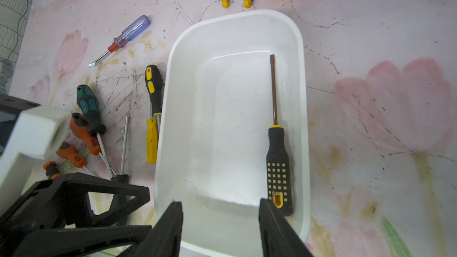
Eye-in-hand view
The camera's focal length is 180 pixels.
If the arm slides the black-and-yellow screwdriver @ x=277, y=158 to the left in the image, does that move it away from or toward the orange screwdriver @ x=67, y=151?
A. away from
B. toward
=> B.
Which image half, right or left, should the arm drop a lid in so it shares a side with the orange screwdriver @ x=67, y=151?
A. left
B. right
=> A.
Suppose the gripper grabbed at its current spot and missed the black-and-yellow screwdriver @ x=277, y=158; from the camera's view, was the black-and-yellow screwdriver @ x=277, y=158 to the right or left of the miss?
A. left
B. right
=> B.
